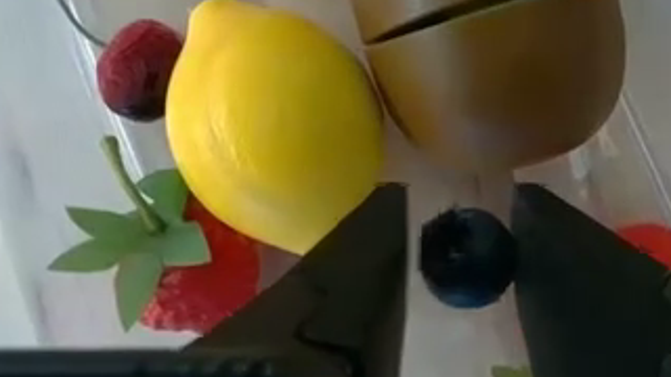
Q: Of the two objects the yellow lemon and the dark blueberry, which is shorter lengthwise in real life?
[a] the yellow lemon [b] the dark blueberry
A: b
Q: From what you can see on screen, is the brown kiwi up or down from the dark blueberry?
[a] down [b] up
A: b
Q: How far should the dark blueberry at (468, 260) move left/right, up/down and forward/back, in the camera's frame, to reach where the cherry at (137, 65) is?
[a] left 0.069 meters, up 0.031 meters and forward 0.056 meters [b] left 0.069 meters, down 0.031 meters and forward 0.056 meters [c] right 0.069 meters, down 0.031 meters and forward 0.056 meters [d] right 0.069 meters, up 0.031 meters and forward 0.056 meters
A: a
Q: hey, in this photo is the dark blueberry on the left or right side of the yellow lemon?
[a] right [b] left
A: a
Q: For the brown kiwi, the stationary target, which direction must the yellow lemon be moved horizontally in the image?
[a] right [b] left
A: a
Q: To get to the cherry, what vertical direction in the photo does the yellow lemon need to move in?
[a] up [b] down
A: a
